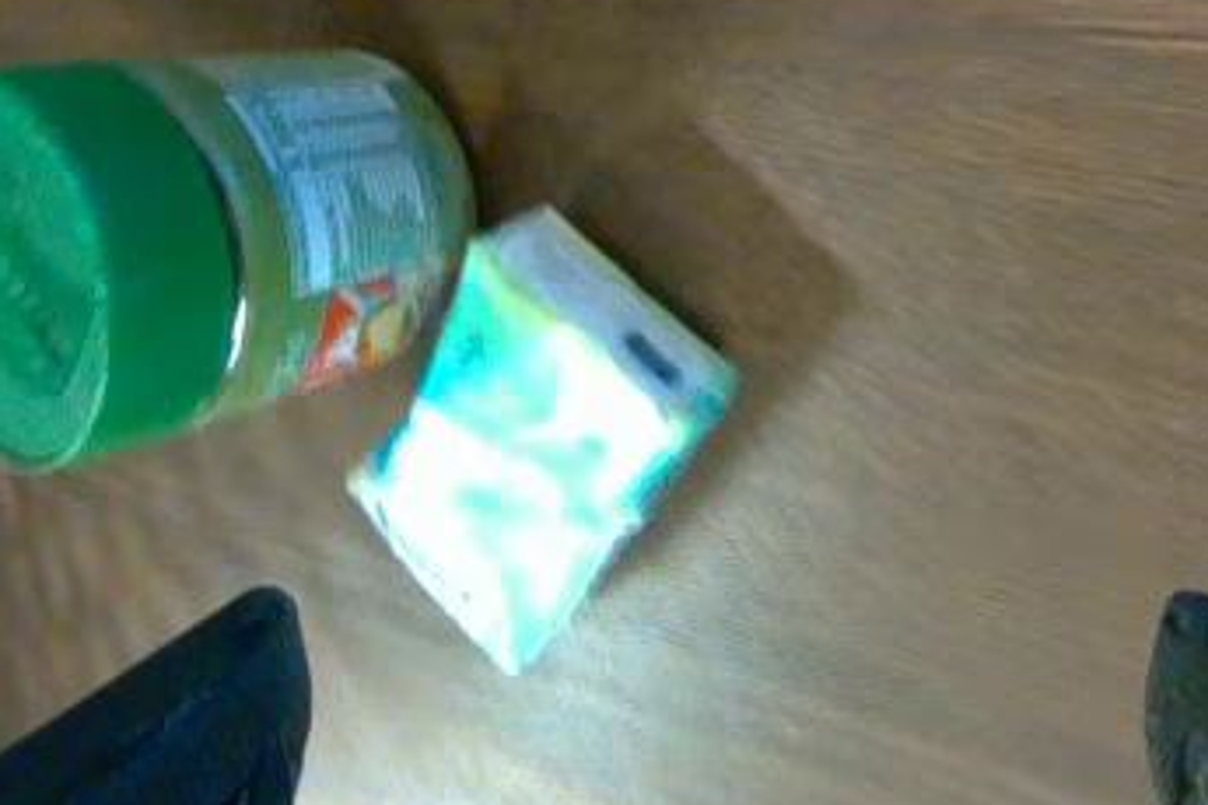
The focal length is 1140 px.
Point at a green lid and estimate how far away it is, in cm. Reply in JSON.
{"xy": [50, 201], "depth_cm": 17.1}
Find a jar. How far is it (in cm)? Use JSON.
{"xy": [183, 222], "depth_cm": 17.6}
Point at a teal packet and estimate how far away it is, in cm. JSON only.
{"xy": [572, 397], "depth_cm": 19.4}
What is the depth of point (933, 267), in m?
0.188
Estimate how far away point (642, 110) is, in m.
0.212
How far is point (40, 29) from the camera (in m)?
0.311
